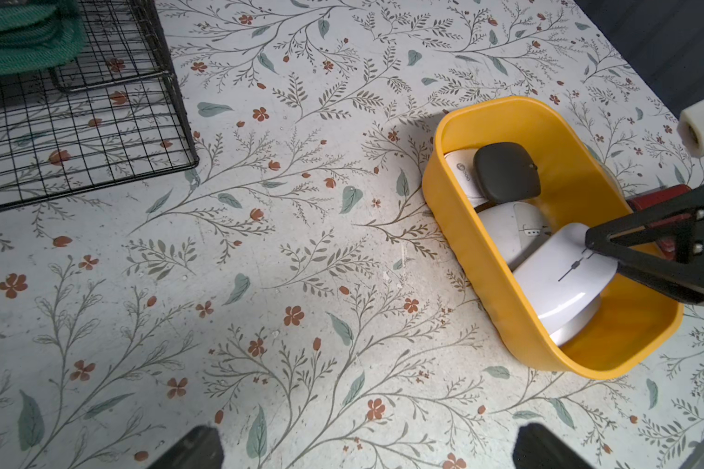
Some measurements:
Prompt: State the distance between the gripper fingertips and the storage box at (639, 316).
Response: The fingertips are 316 mm from the storage box.

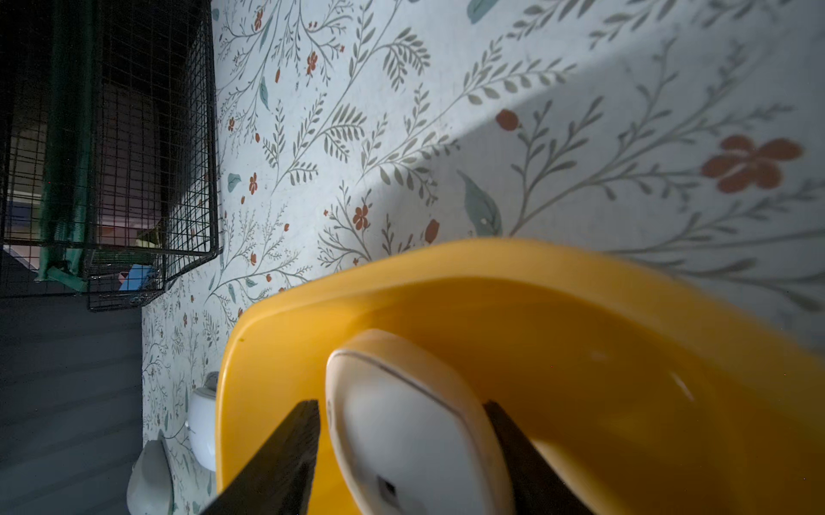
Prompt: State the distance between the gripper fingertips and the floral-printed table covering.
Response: The fingertips are 108 mm from the floral-printed table covering.

